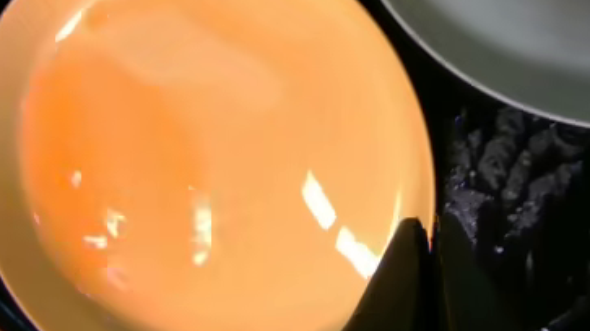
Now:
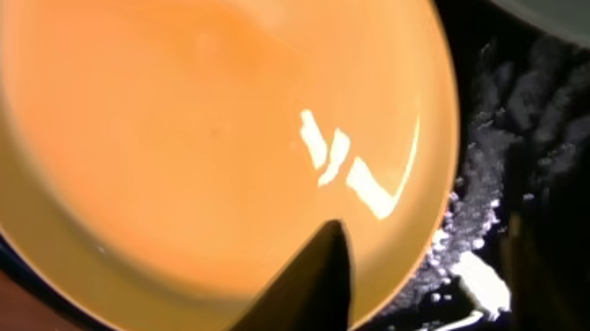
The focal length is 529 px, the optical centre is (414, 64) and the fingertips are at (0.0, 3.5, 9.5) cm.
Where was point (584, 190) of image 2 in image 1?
[549, 244]
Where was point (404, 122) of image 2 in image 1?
[387, 188]
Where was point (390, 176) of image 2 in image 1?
[375, 239]
